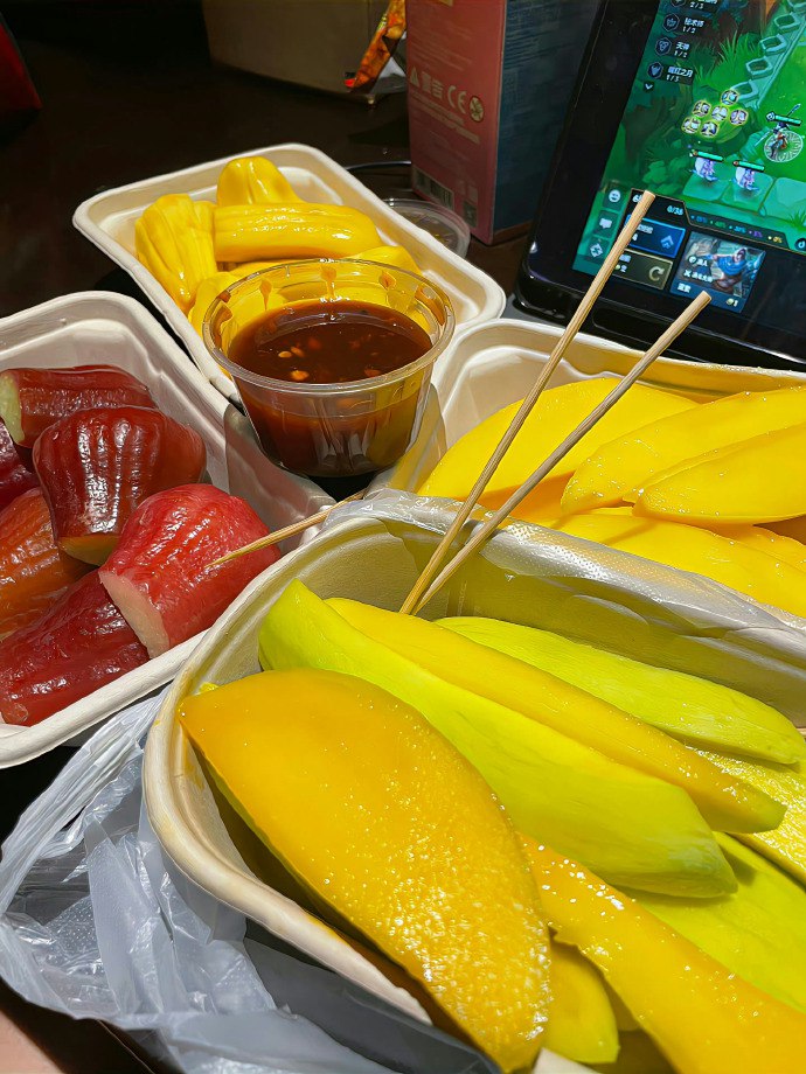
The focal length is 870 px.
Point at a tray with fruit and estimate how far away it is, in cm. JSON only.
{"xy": [259, 235], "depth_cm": 33.3}
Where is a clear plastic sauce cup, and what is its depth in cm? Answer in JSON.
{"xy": [345, 405], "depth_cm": 24.2}
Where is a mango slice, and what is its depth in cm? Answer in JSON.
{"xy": [522, 760], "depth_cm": 16.6}
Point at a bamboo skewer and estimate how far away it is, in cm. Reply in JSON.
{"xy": [530, 400], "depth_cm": 20.0}
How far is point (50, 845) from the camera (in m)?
0.198
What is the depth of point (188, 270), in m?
0.328
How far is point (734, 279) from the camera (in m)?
0.272
